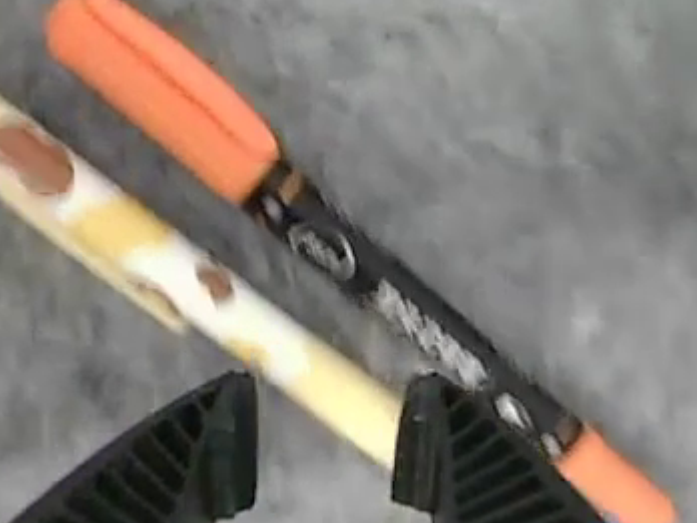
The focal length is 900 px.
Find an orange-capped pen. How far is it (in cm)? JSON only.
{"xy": [117, 51], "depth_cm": 14.5}
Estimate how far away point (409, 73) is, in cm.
15.4
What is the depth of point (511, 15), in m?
0.152
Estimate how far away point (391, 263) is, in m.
0.158
